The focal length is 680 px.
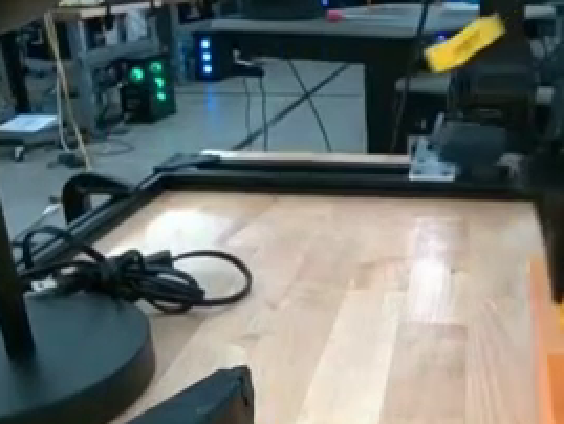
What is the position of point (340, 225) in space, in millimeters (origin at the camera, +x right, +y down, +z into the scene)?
(60, 14, 674)

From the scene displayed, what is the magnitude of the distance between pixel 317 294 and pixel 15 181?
10.943ft

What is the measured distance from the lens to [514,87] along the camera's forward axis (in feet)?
2.067

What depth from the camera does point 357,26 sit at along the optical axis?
49.93 inches

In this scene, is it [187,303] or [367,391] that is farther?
[187,303]

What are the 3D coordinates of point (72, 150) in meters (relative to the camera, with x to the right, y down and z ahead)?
(-1.140, -0.334, 4.014)

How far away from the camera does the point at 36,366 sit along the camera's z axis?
41.0 cm

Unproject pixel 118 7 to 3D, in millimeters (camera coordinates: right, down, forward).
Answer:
(-888, -1133, 4050)

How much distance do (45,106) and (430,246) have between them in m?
4.333

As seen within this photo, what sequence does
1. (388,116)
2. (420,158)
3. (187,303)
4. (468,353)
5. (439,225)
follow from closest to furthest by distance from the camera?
(468,353) < (187,303) < (439,225) < (420,158) < (388,116)

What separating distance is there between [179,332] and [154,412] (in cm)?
41.0

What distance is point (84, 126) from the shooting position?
4148 millimetres

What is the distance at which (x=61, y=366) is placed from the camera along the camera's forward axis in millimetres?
408

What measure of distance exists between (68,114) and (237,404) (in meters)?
4.117

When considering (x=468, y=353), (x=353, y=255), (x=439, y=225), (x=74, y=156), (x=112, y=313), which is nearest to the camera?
(x=468, y=353)

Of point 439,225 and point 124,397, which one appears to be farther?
point 439,225

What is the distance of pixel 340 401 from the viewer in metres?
0.394

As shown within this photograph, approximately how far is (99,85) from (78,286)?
3.928 meters

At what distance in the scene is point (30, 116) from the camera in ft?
14.160

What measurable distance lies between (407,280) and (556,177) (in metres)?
0.206

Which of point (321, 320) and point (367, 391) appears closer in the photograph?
point (367, 391)

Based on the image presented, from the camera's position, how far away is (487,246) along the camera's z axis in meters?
0.596

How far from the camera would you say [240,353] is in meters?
0.454
